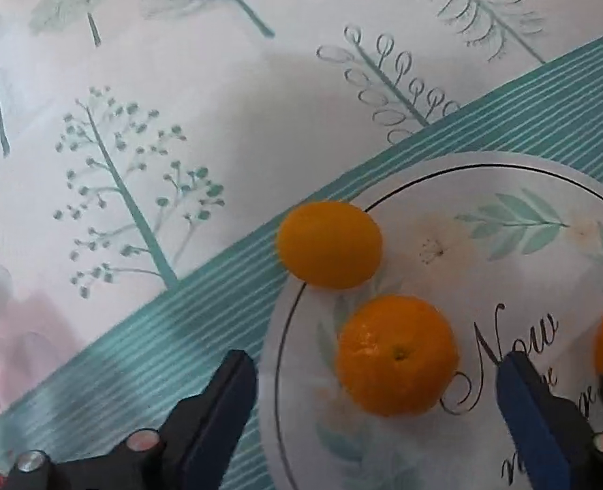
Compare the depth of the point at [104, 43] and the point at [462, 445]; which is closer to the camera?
The point at [462, 445]

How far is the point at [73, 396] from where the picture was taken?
16.2 cm

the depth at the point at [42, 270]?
18.0 cm

